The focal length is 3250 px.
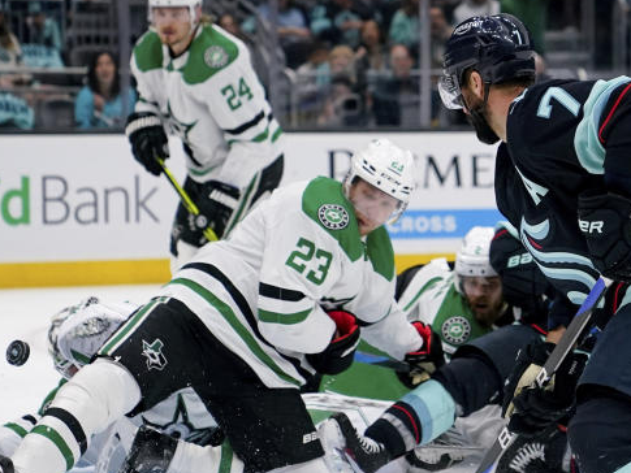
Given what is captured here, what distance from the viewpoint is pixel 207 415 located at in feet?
24.4

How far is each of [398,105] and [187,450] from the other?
11071mm

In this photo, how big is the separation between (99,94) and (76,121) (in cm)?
22

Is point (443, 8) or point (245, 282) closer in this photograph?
point (245, 282)

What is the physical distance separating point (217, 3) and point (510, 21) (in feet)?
40.4

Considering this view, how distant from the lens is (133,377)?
6.45 meters

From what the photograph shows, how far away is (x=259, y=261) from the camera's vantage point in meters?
6.80

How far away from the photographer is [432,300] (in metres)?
8.18

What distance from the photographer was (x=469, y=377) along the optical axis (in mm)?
7232

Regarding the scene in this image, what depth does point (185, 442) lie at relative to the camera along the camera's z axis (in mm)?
6868

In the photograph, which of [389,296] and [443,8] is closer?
[389,296]

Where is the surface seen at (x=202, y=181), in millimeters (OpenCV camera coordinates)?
(-366, -179, 10524)

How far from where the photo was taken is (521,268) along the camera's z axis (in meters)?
7.60

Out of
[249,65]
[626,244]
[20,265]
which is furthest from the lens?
[20,265]

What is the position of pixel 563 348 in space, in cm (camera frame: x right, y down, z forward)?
(41, 19, 535)

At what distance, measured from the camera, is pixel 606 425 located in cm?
477

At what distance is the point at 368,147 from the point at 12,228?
31.6 feet

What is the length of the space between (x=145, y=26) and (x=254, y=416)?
10.5m

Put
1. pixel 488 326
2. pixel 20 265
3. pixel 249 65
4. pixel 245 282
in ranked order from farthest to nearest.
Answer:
1. pixel 20 265
2. pixel 249 65
3. pixel 488 326
4. pixel 245 282

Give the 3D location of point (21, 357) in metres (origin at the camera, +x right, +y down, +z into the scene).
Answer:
(-0.67, 0.28, 7.44)

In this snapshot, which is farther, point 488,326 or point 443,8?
point 443,8

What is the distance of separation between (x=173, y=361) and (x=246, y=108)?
369 cm

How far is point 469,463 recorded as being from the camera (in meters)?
8.02
